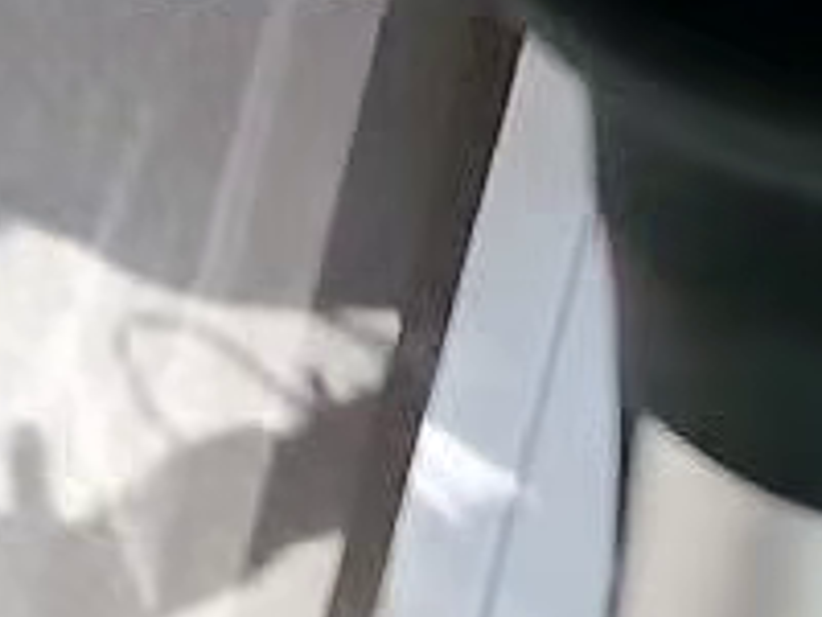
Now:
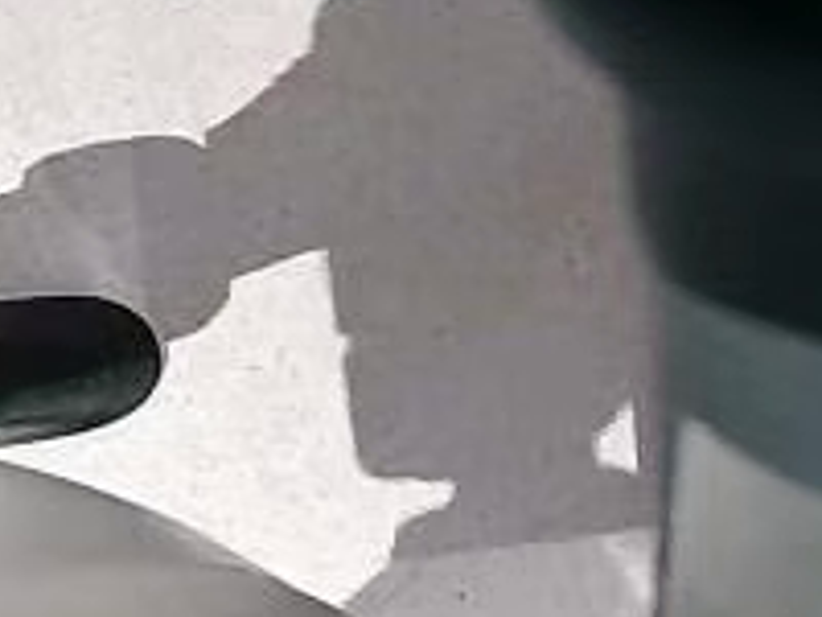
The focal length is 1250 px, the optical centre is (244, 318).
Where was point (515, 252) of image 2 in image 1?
[31, 49]
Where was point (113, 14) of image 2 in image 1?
out of view
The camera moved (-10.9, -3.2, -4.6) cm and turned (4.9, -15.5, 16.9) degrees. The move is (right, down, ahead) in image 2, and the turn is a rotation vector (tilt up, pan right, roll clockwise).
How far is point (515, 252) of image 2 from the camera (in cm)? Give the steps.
In image 1: (31, 49)
Lens distortion: small
With the camera's turn undone = (31, 49) rotated by (-4.9, 15.5, -16.9) degrees = (316, 184)
Parallax in x = 316 - 515 = -199 px
Pixels from centre = 316 - 244 = 72 px
Depth = (focal length · move right - pixels from centre · move ahead) / parallax = (1250 · (-10.9) - 72 · (-4.6)) / (-199) = (-13625 - (-331.2)) / (-199) = -13293.8 / (-199) = 66.8 cm
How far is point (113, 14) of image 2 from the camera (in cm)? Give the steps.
In image 1: out of view, so can't triangulate
Depth ≈ 64.1 cm
